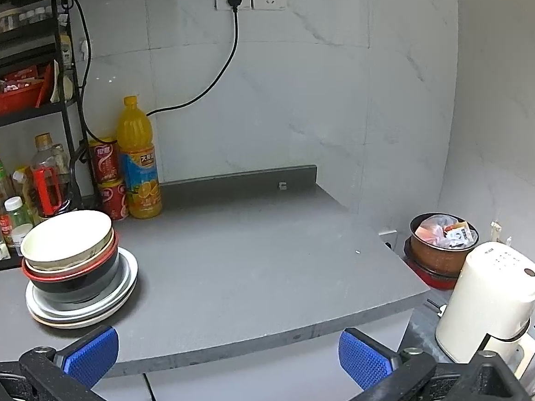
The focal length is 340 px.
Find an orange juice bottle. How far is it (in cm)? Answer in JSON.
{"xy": [134, 126], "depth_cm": 65.3}
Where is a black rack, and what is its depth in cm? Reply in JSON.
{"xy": [45, 49], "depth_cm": 55.5}
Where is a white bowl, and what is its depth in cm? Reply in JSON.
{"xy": [65, 240], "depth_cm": 47.5}
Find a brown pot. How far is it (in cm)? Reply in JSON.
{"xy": [444, 261], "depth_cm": 80.1}
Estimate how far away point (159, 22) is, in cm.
61.5
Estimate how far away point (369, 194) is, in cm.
97.9
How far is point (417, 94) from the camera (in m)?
0.83
